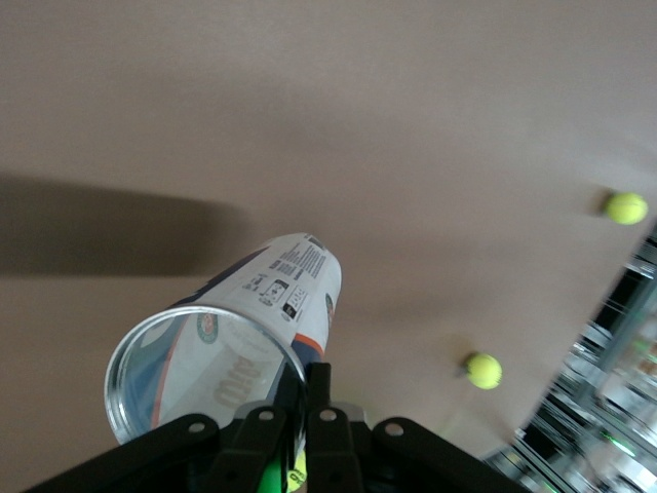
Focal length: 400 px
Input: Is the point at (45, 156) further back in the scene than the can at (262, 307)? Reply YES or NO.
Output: YES
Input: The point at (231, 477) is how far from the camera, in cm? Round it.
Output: 9 centimetres
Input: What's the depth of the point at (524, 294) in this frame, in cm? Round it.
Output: 85 centimetres
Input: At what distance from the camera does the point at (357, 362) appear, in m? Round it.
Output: 0.61 metres
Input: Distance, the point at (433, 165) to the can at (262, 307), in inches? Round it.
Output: 16 inches
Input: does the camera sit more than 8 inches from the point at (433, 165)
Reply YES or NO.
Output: YES
